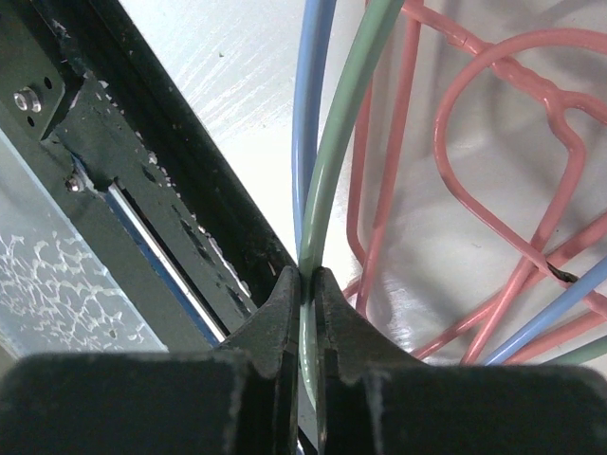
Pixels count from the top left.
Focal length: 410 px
**the camera and point <494, 52> less than 26 cm apart? (yes/no)**
yes

**Work out which of point <373, 334> and point <561, 252> is closer to the camera.**
point <373, 334>

**Point <402, 126> further away than point <62, 239>? (yes/no)**
no

**Give me the range from the camera to point <326, 144>. In centimetres, please.**
12 cm

**please estimate depth for point <573, 259>
In centimetres, please.**
13 cm

